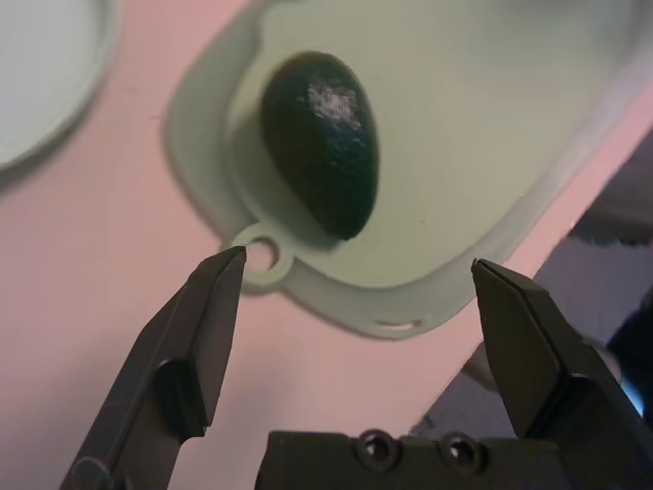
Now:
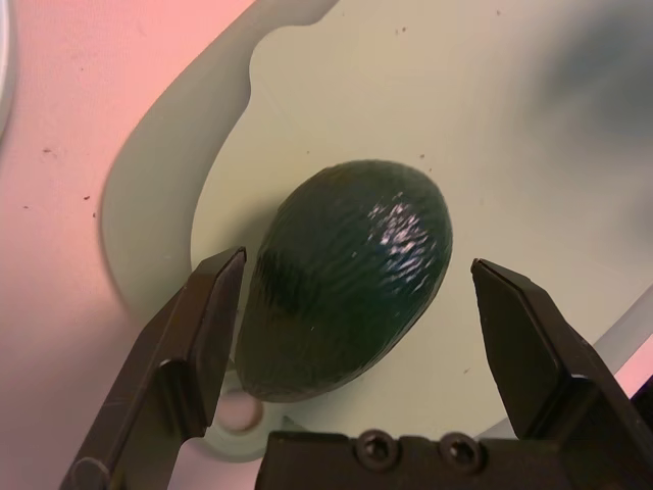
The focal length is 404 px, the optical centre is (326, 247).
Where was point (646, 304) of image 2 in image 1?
[556, 166]
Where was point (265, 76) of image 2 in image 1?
[269, 30]
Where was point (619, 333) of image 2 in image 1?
[540, 188]
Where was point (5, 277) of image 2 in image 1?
[94, 176]
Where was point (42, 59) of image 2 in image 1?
[120, 30]
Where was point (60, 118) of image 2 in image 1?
[131, 68]
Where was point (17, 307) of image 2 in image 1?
[103, 197]
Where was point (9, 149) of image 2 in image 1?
[99, 88]
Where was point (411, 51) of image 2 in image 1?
[367, 7]
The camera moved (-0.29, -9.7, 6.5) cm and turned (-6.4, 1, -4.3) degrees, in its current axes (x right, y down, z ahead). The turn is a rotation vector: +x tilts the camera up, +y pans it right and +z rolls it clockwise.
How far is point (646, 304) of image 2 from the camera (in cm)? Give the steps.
Match in image 1: (556, 166)
Lens distortion: small
Corrected for the turn = (556, 166) rotated by (6.4, -1, 4.3) degrees = (560, 137)
Disparity in y = 137 - 304 = -167 px
Pixels from centre = 137 - 247 = -110 px
Depth = (focal length × move down - pixels from centre × move ahead) / disparity = (404 × (-9.7) - (-110) × 6.5) / (-167) = (-3918.8 - (-715)) / (-167) = -3203.8 / (-167) = 19.2 cm
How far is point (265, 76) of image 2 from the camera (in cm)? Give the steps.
Match in image 1: (269, 30)
Lens distortion: small
Corrected for the turn = (269, 30) rotated by (6.4, -1, 4.3) degrees = (277, -37)
Disparity in y = -37 - 76 = -113 px
Pixels from centre = -37 - 247 = -284 px
Depth = (focal length × move down - pixels from centre × move ahead) / disparity = (404 × (-9.7) - (-284) × 6.5) / (-113) = (-3918.8 - (-1846)) / (-113) = -2072.8 / (-113) = 18.3 cm
